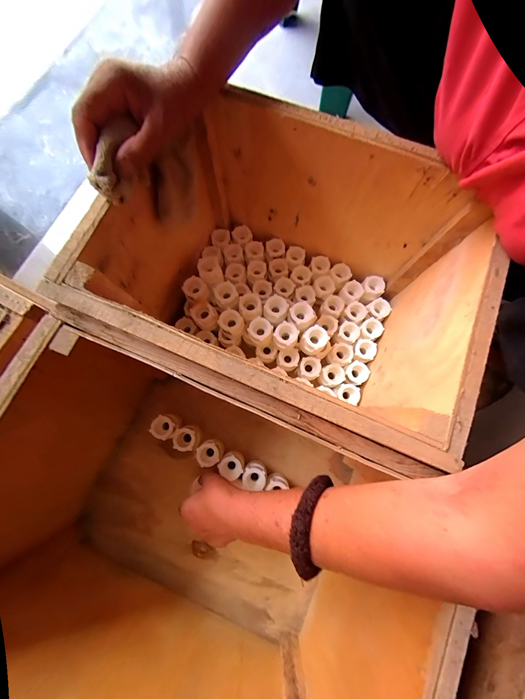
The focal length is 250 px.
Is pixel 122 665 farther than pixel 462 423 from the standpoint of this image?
Yes

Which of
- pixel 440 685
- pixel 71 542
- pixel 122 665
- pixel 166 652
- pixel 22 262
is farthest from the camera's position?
pixel 22 262

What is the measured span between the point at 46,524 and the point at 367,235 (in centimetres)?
63.0

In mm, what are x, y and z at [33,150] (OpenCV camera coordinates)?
(-609, -530, 668)

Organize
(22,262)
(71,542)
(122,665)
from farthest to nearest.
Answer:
(22,262), (71,542), (122,665)

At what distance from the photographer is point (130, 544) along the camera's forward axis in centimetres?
41.2

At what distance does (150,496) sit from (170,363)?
33.6 cm

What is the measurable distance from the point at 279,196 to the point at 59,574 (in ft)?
2.076

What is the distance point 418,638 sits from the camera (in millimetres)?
198

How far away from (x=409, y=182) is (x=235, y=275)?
0.302 m

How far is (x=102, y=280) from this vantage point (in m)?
0.251

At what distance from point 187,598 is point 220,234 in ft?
2.059

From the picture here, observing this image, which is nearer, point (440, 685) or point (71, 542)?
point (440, 685)

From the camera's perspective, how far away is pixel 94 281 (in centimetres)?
24.4

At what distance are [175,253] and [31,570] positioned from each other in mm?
475

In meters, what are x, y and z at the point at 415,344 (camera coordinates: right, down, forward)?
(0.194, -0.006, 0.318)

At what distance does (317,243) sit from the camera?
17.80 inches

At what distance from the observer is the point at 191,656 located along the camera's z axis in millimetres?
311

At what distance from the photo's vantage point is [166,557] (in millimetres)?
409

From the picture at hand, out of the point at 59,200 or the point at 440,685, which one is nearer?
the point at 440,685

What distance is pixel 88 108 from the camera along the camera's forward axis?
203 millimetres

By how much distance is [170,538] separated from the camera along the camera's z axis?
41.7cm

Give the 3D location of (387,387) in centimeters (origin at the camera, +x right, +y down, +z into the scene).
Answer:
(17.1, 5.3, 34.4)
